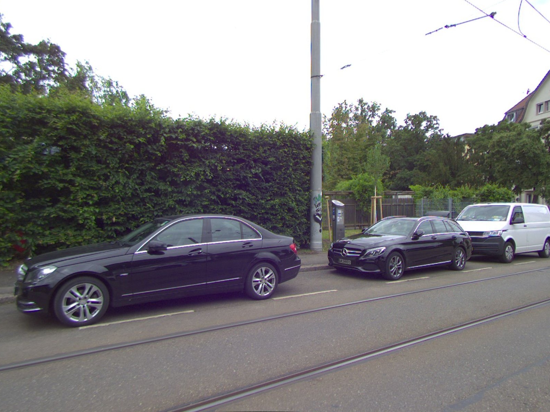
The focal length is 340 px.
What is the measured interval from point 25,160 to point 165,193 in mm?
3093

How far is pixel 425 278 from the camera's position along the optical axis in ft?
24.7

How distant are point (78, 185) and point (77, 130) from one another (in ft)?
3.96

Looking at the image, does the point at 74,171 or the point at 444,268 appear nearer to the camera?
the point at 74,171

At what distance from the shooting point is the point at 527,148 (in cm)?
2414

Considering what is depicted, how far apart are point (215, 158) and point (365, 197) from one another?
1419cm

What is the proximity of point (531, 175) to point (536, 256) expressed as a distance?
54.3 ft

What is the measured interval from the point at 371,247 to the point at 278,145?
4.82 m

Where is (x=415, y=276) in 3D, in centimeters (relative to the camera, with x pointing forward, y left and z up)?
(809, -331, -159)

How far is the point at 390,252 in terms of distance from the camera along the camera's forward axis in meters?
7.92

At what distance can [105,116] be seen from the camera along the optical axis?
26.0 feet

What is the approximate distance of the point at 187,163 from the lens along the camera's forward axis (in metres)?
9.11

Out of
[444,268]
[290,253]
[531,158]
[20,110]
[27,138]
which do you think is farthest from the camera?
[531,158]

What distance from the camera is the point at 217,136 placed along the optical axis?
970 centimetres

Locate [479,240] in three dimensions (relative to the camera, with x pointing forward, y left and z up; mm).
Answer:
(11122, -6548, -1076)

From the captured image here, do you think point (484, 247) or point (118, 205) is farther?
point (484, 247)

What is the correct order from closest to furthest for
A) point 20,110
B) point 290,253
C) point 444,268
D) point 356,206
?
point 290,253 < point 20,110 < point 444,268 < point 356,206

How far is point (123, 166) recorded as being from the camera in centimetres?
889

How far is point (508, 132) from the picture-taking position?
82.7 ft

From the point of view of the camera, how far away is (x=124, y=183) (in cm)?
820

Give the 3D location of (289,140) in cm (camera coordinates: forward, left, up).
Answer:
(1101, -46, 204)

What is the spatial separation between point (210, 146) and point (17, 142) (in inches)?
192

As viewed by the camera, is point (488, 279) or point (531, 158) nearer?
point (488, 279)
